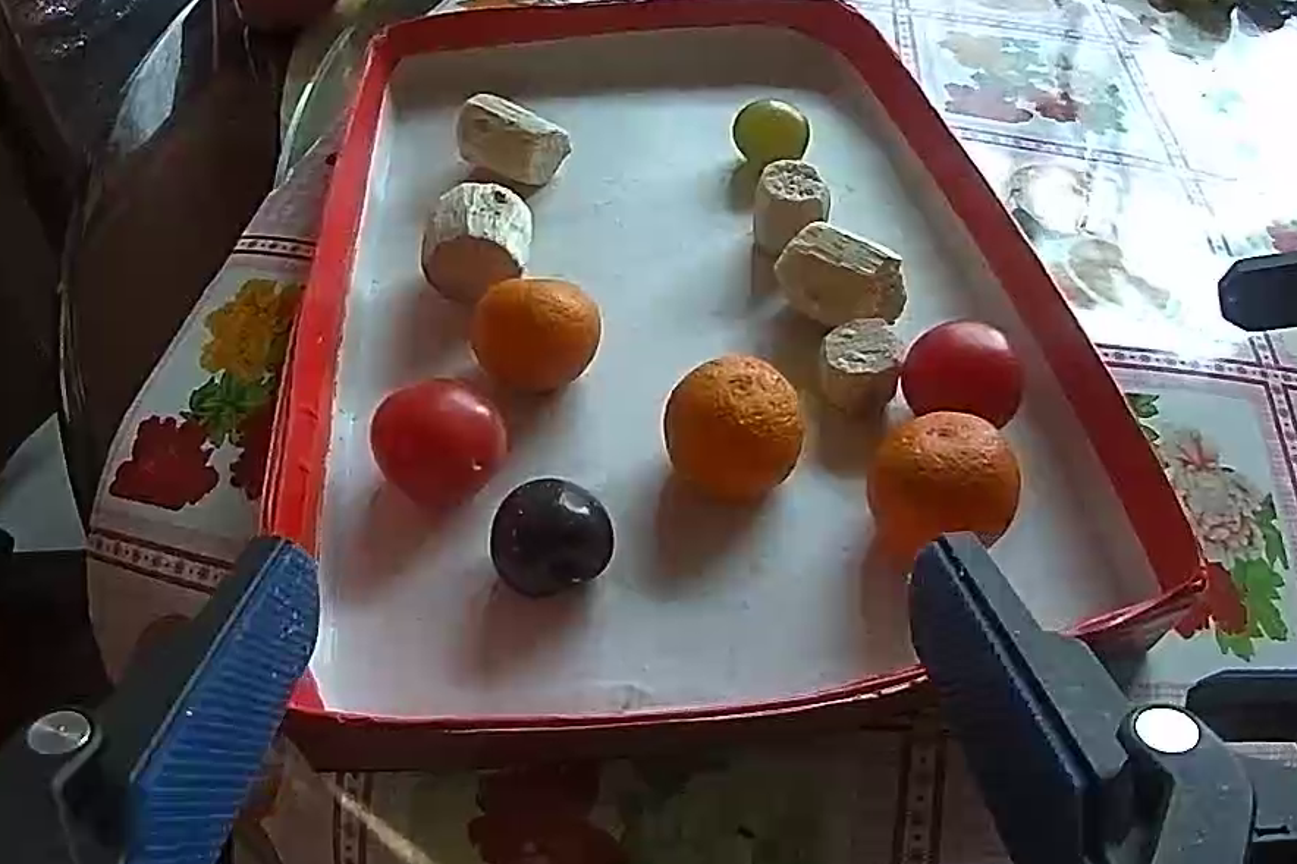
[request] Would a 15 millimeters slot accommodate the plum at (550, 537) widthwise? Answer yes or no.
[reply] No
[request] When you look at this picture and think about how far things are from the camera, which would you say is nearer, the plum at (550, 537) or the red tray at (335, 280)? Tell me briefly.
[reply] The plum sits closer.
[request] How far is the tabletop at (1171, 104) from me, looking through this camera in mm? Tell me briefly.
[reply] Depth: 372 millimeters.
